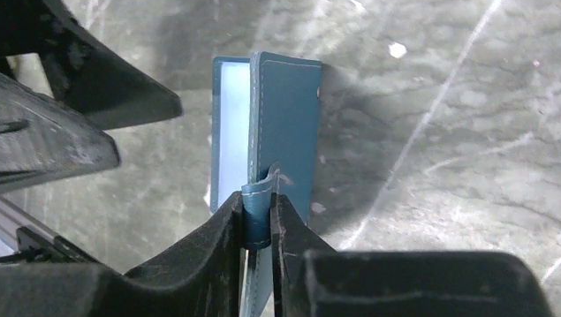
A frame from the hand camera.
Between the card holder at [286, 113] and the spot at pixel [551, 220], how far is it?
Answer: 4.6 inches.
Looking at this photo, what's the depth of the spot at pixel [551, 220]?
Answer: 6.1 inches.
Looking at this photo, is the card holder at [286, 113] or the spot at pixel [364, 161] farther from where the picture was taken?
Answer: The spot at pixel [364, 161].
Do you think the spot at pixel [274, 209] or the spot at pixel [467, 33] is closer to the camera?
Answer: The spot at pixel [274, 209].
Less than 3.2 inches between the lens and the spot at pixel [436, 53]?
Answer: Nope.
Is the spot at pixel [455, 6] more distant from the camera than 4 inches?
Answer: Yep.
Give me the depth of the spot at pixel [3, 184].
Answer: 5.6 inches.
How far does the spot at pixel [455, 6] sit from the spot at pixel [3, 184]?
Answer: 7.7 inches.
